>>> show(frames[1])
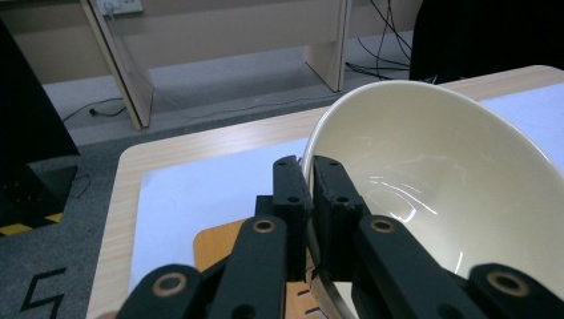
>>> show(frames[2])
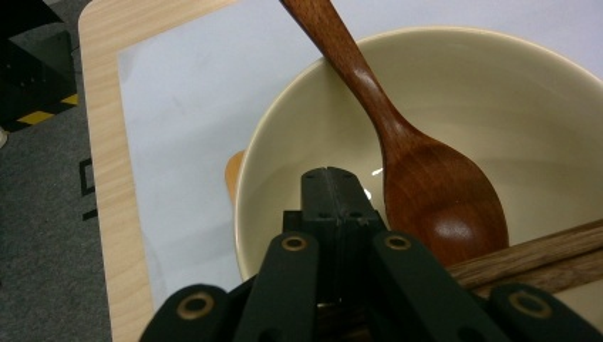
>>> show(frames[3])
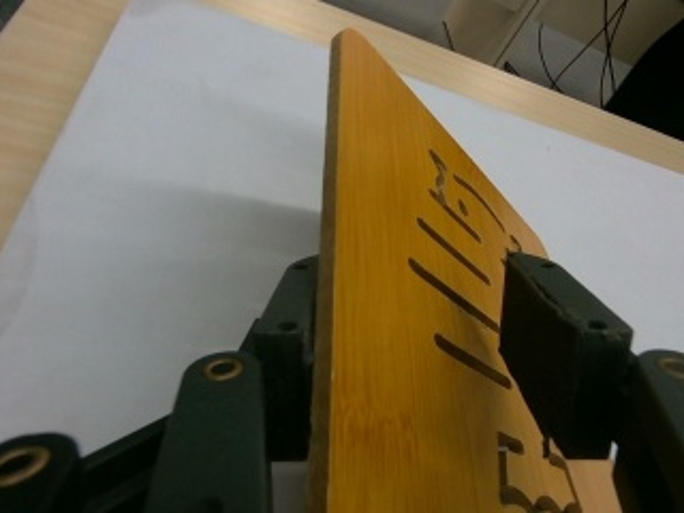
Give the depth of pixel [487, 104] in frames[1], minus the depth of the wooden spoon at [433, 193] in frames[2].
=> 31 centimetres
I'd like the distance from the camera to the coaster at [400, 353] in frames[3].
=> 8 centimetres
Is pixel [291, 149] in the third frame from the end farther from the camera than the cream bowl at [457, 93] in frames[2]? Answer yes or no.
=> yes
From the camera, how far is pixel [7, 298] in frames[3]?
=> 12 centimetres
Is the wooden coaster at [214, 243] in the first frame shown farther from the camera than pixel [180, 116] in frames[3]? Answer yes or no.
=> yes
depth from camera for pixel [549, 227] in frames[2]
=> 11 centimetres
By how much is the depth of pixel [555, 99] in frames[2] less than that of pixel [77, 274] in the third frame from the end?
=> 86 centimetres
